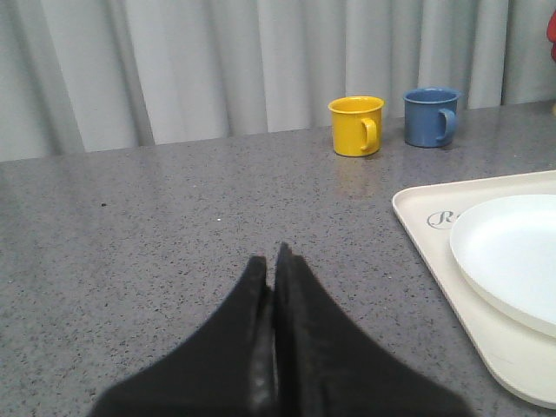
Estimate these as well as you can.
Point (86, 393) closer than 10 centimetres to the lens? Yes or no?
No.
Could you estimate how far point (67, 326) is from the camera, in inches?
14.0
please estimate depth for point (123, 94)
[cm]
70.8
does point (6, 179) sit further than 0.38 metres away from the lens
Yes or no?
Yes.
